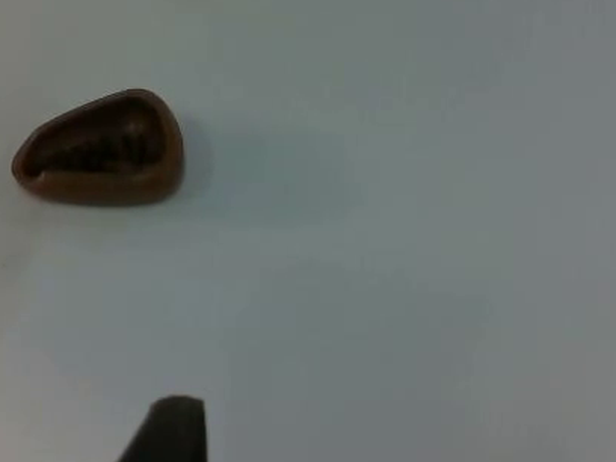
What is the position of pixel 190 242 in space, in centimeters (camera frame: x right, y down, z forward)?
(-6.2, 0.6, 48.4)

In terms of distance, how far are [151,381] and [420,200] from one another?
0.579 ft

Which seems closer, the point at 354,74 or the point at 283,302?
the point at 283,302

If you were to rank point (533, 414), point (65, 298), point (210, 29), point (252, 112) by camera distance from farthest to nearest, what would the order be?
point (210, 29)
point (252, 112)
point (65, 298)
point (533, 414)

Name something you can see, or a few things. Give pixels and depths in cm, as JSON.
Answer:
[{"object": "cup", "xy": [100, 151], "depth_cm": 51.8}]

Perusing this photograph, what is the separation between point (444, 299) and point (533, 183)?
95 millimetres

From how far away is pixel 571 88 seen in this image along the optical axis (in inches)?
22.11

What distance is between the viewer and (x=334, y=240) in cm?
48.6

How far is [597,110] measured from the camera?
21.64 inches

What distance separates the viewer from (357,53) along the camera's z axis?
58.1 centimetres

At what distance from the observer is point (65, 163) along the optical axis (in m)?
0.504

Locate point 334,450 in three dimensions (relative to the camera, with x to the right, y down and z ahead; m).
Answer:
(0.011, 0.097, 0.411)

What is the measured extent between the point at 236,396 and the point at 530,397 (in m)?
0.134

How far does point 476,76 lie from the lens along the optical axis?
568 millimetres

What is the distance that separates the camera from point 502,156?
1.723 feet

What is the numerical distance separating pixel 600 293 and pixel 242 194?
19.0cm

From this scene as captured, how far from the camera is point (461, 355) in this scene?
17.45 inches

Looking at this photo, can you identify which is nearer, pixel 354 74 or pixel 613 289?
pixel 613 289
